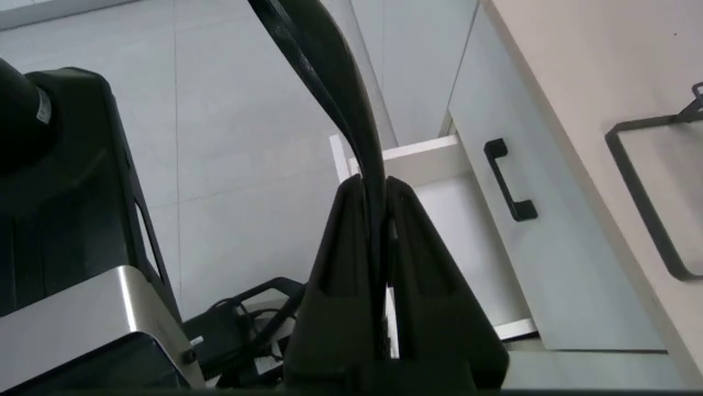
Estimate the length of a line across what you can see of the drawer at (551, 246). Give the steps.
Actual span: about 35.4 cm
Edge pixels: (459, 72), (606, 349)
Span in pixels = sqrt((606 - 459)^2 + (349 - 72)^2) = 314 px
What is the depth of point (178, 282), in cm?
108.7
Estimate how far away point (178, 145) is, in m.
1.27
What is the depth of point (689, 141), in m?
0.26
